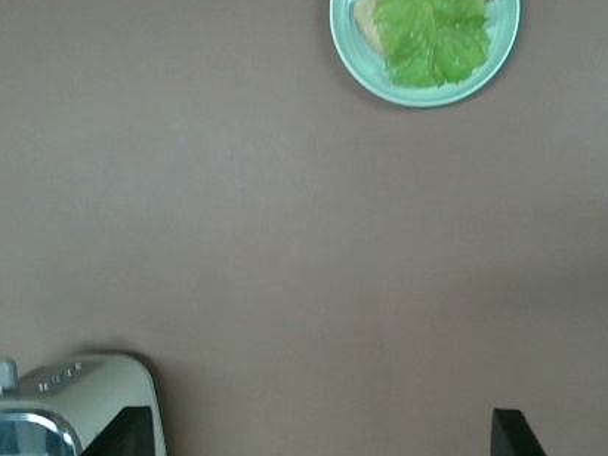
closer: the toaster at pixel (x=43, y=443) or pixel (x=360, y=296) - the toaster at pixel (x=43, y=443)
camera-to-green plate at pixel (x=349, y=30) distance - 0.604m
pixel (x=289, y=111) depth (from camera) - 0.638m
